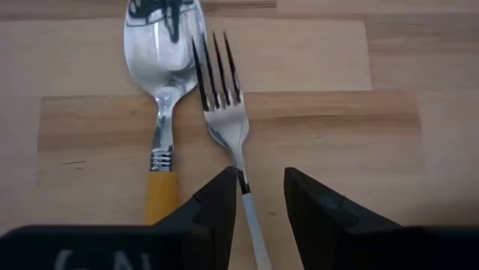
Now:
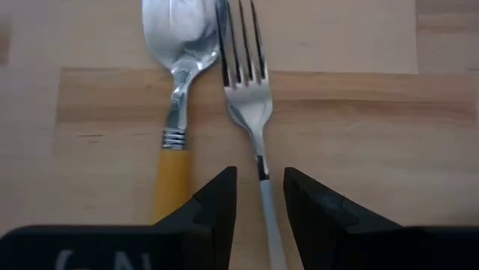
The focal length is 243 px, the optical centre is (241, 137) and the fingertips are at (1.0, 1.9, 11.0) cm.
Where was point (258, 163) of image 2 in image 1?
[239, 178]
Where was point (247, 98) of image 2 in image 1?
[225, 120]
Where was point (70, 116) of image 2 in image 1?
[53, 144]
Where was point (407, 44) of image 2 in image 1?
[362, 65]
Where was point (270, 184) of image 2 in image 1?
[252, 197]
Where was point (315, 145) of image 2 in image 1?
[290, 157]
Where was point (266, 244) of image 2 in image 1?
[252, 252]
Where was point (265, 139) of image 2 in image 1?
[244, 156]
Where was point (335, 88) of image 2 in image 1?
[303, 106]
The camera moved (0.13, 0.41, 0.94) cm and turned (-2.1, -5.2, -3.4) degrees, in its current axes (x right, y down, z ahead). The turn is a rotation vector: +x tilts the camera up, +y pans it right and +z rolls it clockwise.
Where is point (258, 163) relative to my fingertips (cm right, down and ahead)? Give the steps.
In image 1: (239, 178)
Lens distortion: small
With the camera's turn undone = (239, 178) rotated by (2.1, 5.2, 3.4) degrees = (259, 169)
Parallax in y = 169 - 163 = 6 px, too small to triangulate
Depth by eye ≈ 10.4 cm
Right of the camera = (x - centre x) * depth / focal length = (258 - 241) * 10.4 / 243 = 0.7 cm
Down from the camera = (y - centre y) * depth / focal length = (163 - 137) * 10.4 / 243 = 1.1 cm
From the fingertips = (right, down, depth) - fingertips = (0.7, 1.1, 10.4) - (1.0, 1.9, 11.0) = (-0.3, -0.8, -0.6) cm
Between the fingers? yes
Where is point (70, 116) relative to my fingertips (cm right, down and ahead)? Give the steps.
In image 1: (53, 144)
Lens distortion: small
With the camera's turn undone = (53, 144) rotated by (2.1, 5.2, 3.4) degrees = (86, 125)
Parallax in x = 86 - 70 = 16 px
Pixels from centre = 86 - 241 = -155 px
Depth = (focal length * move right - pixels from centre * move ahead) / parallax = (243 * 0.13 - (-155) * 0.94) / 16 = (31.59 - (-145.7)) / 16 = 177.29 / 16 = 11.1 cm
Right of the camera = (x - centre x) * depth / focal length = (70 - 241) * 11.1 / 243 = -7.8 cm
Down from the camera = (y - centre y) * depth / focal length = (116 - 137) * 11.1 / 243 = -1.0 cm
From the fingertips = (right, down, depth) - fingertips = (-7.8, -1.0, 11.1) - (1.0, 1.9, 11.0) = (-8.8, -2.9, 0.1) cm
Between the fingers? no
